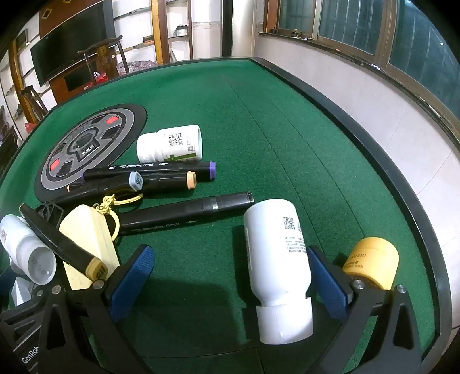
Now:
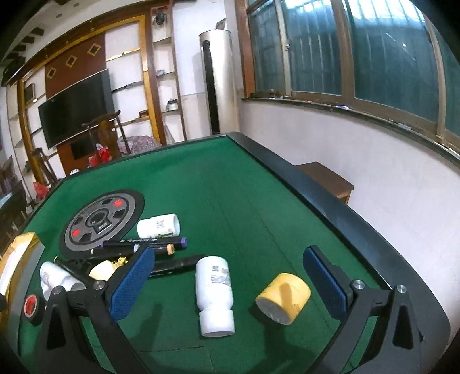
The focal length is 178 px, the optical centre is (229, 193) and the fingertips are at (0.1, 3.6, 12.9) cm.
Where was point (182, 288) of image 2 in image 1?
[213, 249]
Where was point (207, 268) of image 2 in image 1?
[272, 222]
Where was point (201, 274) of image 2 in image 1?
[260, 233]
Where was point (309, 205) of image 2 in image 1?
[363, 151]
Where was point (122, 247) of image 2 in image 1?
[111, 178]
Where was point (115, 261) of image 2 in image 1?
[97, 203]
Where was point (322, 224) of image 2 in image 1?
[378, 177]
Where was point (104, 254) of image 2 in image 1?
[84, 191]
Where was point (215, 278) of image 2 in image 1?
[293, 243]
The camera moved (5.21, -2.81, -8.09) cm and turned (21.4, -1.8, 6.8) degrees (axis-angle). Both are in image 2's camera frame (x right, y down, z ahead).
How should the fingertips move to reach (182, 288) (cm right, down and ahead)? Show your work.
Match in image 1: (213, 249)
Lens distortion: too large to triangulate
Estimated depth ≈ 17.5 cm
Right of the camera ≈ -5.3 cm
Down from the camera ≈ 10.7 cm
Offset = (right, down, depth) - fingertips = (-5.3, 10.7, 17.5) - (0.1, 3.6, 12.9) = (-5.4, 7.1, 4.6) cm
Would closing now pinch that exact spot? no
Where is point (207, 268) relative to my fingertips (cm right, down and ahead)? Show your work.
Match in image 1: (272, 222)
Lens distortion: small
With the camera's turn undone = (272, 222) rotated by (-21.4, 1.8, -6.8) degrees = (293, 292)
Parallax in x = 293 - 207 = 86 px
Pixels from centre = 293 - 229 = 64 px
Depth = (focal length * move right - pixels from centre * move ahead) / parallax = (178 * 5.21 - 64 * (-8.09)) / 86 = (927.38 - (-517.76)) / 86 = 1445.14 / 86 = 16.8 cm
Right of the camera ≈ -2.2 cm
Down from the camera ≈ 7.5 cm
Offset = (right, down, depth) - fingertips = (-2.2, 7.5, 16.8) - (0.1, 3.6, 12.9) = (-2.3, 3.9, 3.9) cm
Would closing now pinch that exact spot? no
